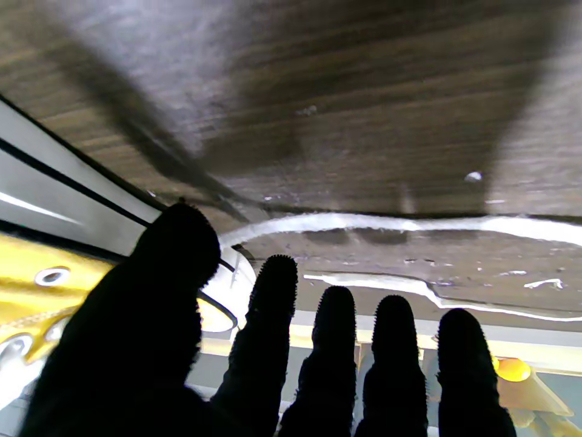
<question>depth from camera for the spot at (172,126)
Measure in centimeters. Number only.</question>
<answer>9</answer>
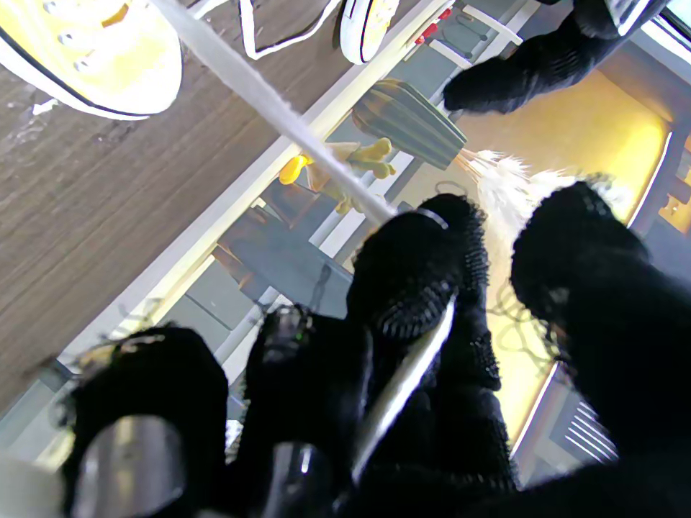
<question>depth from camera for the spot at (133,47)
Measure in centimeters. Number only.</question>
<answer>18</answer>
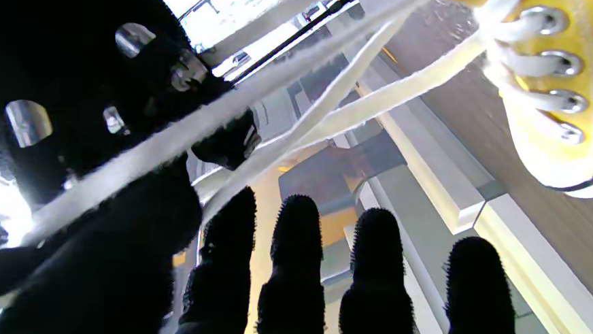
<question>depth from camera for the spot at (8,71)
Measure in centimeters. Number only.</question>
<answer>10</answer>
